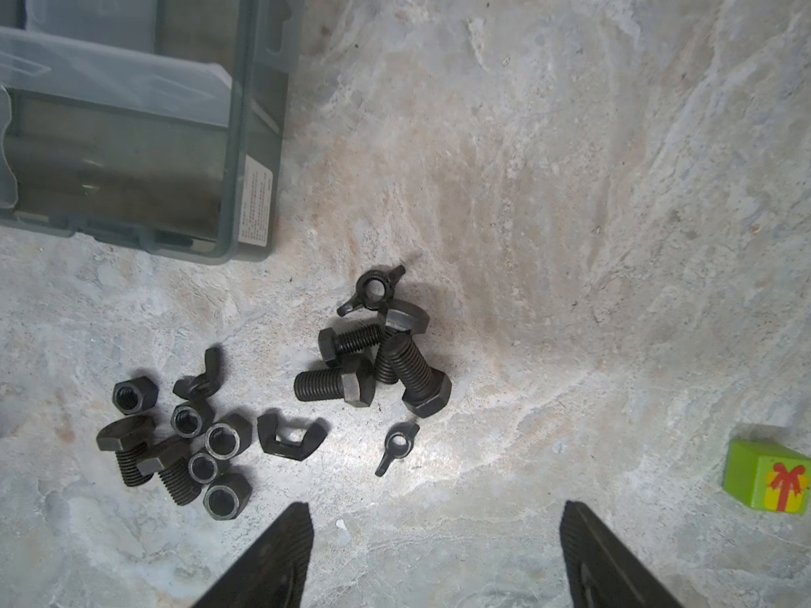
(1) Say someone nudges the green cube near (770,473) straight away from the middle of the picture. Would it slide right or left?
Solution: right
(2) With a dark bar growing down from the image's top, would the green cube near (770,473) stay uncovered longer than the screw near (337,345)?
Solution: yes
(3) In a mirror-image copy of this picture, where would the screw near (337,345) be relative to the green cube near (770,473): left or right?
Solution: right
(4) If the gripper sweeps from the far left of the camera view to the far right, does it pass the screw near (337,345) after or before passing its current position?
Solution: before
